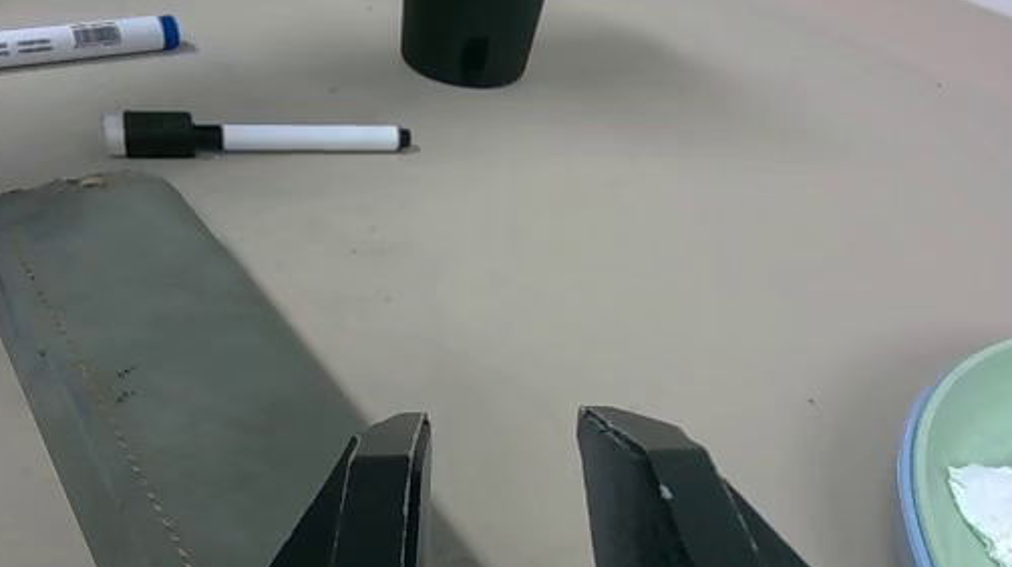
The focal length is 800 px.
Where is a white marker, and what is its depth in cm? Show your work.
Position in the image: (131, 133)
Edges: (105, 134), (409, 134)
Apparent span = 409 - 105 = 304 px
Physical span ≈ 10.4 cm
Distance = focal length · physical span / apparent span = 800 · 10.4 / 304 = 27.4 cm
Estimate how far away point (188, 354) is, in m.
0.18
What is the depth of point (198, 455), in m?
0.15
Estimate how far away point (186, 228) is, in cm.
21.5
